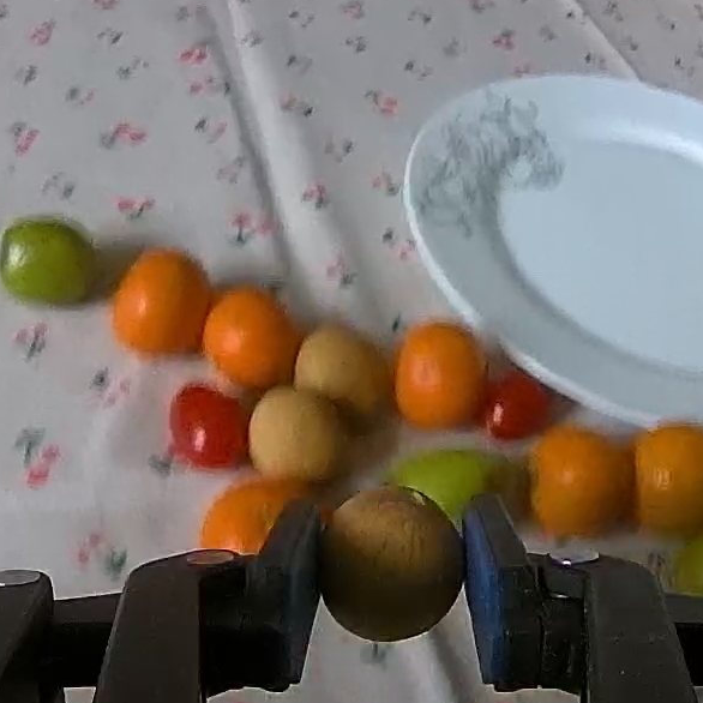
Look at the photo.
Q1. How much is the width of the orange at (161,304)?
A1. approx. 27 millimetres

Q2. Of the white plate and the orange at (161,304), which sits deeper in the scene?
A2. the white plate

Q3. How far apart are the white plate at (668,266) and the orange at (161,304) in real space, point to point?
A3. approx. 185 millimetres

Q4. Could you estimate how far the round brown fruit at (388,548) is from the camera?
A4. approx. 133 millimetres

